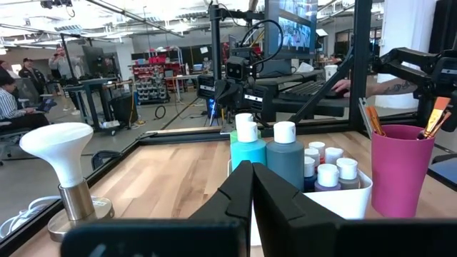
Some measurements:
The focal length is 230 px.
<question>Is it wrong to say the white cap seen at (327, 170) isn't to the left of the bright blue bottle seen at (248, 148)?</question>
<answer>No</answer>
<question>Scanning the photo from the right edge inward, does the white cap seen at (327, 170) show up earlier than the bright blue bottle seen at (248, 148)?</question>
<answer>Yes</answer>
